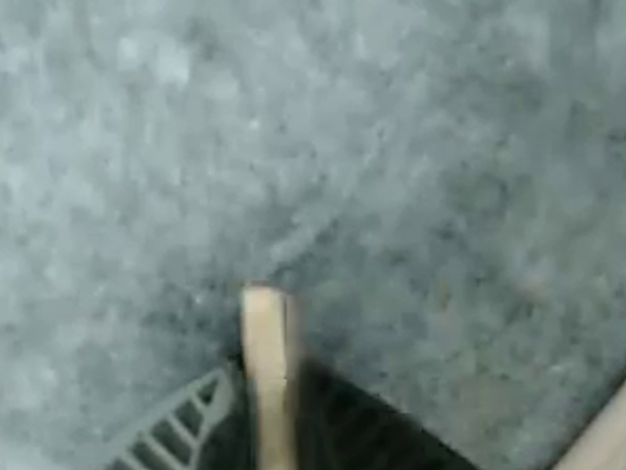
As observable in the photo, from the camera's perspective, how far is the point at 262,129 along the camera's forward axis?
0.11 metres

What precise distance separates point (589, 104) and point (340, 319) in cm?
4.1

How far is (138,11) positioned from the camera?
0.11 m

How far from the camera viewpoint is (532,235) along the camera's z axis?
0.12m

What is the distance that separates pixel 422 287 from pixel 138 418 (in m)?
0.04

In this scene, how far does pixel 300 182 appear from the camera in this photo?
11.4 centimetres

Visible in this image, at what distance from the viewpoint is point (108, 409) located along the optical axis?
0.12 m

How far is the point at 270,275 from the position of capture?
0.12m

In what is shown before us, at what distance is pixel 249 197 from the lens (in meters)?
0.11

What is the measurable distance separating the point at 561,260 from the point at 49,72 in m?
0.07

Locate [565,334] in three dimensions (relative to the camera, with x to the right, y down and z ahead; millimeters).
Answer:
(34, 13, 125)

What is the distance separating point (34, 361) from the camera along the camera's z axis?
0.372 ft

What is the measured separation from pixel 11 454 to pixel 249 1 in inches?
2.38

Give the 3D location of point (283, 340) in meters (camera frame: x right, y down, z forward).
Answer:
(-0.004, 0.013, 0.114)

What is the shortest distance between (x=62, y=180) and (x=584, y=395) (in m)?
0.07

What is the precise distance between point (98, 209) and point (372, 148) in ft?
0.11

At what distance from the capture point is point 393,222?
117 mm

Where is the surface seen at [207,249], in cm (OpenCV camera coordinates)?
(-1.3, 0.2, 11.4)
